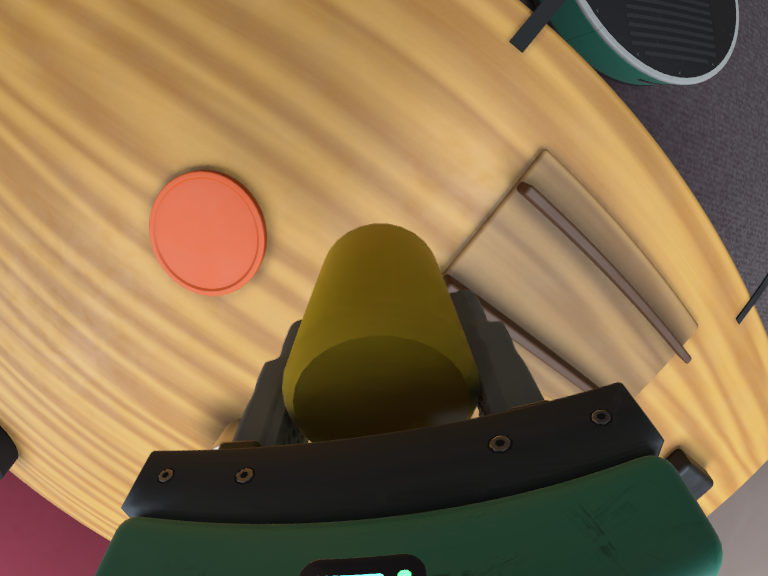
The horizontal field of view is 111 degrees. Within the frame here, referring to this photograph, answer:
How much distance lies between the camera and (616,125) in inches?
11.25

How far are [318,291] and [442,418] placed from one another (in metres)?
0.056

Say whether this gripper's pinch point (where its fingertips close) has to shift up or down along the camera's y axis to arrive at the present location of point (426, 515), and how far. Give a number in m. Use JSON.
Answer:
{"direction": "down", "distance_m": 0.021}

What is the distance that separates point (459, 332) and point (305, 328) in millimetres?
42

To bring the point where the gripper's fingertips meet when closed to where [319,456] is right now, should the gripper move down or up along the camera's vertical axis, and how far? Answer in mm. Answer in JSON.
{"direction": "down", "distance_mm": 18}

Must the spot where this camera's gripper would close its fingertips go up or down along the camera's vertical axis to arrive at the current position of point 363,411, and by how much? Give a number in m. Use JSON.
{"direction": "down", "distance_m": 0.017}

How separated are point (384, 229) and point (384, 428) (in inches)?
3.43

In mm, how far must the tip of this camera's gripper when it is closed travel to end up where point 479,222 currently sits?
192

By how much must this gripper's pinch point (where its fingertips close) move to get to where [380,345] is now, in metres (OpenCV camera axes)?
(-0.001, -0.002, -0.070)

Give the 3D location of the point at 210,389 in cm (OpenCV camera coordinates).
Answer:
(-18.9, 11.1, 39.3)

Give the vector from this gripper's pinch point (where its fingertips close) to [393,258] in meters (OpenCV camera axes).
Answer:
(0.003, -0.026, -0.032)

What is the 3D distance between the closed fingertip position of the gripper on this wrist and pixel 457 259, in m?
0.181

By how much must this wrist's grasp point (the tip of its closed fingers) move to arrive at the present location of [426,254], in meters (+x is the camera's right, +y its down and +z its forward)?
(0.017, -0.029, -0.008)

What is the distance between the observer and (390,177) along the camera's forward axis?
0.308 meters

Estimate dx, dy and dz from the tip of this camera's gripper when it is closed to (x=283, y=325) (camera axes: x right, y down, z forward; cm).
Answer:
(-9.5, 1.9, 19.7)

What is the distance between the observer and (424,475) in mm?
64

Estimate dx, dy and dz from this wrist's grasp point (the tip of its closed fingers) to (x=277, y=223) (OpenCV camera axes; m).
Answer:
(-0.090, -0.070, 0.158)

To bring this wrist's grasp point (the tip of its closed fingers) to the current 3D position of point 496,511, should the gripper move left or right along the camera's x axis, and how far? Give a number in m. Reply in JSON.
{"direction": "right", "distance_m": 0.017}

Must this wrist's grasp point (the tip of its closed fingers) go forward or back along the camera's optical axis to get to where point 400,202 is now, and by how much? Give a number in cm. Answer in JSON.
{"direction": "forward", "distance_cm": 15.2}

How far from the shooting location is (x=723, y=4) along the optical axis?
1.801 ft
